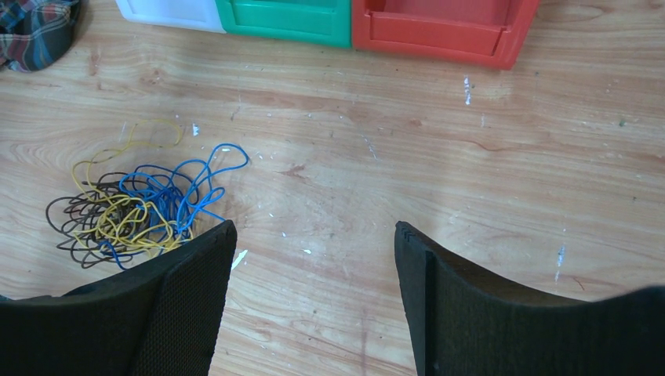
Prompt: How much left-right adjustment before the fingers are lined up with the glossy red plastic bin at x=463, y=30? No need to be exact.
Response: Right: 10 cm.

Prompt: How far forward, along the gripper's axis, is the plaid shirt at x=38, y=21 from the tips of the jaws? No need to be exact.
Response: Roughly 31 cm.

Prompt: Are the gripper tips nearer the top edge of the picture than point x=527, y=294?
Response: Yes.

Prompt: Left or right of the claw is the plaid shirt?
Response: Left.

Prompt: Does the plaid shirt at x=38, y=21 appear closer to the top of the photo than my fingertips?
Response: Yes.

